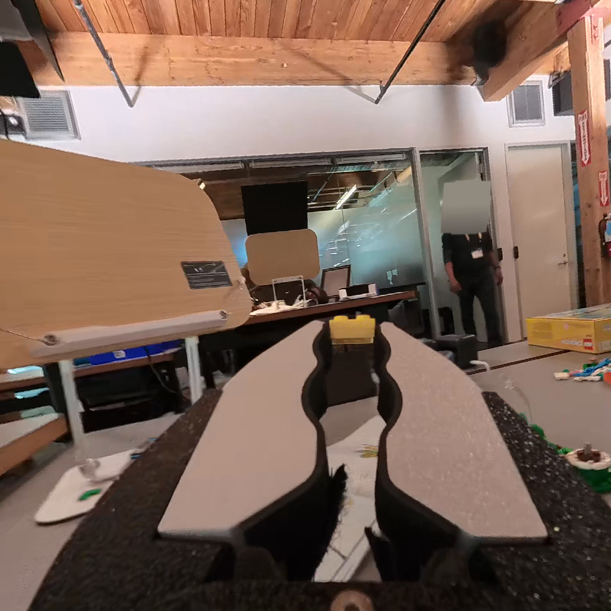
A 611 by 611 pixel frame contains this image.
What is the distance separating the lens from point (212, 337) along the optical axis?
1821mm

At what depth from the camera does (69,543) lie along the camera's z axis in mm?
62

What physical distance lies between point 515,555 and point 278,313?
1.749 metres

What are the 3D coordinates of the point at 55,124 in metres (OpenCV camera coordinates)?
(-2.084, -1.493, 3.739)

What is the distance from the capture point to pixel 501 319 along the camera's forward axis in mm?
4479

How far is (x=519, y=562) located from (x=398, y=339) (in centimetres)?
6.8

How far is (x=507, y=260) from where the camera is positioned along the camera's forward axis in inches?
177.24

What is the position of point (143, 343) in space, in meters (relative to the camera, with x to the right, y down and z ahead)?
(-0.175, 0.047, 0.439)

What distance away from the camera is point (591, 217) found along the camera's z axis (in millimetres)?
3236

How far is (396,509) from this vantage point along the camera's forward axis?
6.4cm

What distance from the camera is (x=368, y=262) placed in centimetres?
430.7

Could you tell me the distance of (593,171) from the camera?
3.207 m

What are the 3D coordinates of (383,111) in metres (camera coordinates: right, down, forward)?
(0.892, -2.049, 4.300)

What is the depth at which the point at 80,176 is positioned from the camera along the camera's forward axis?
18.89 inches
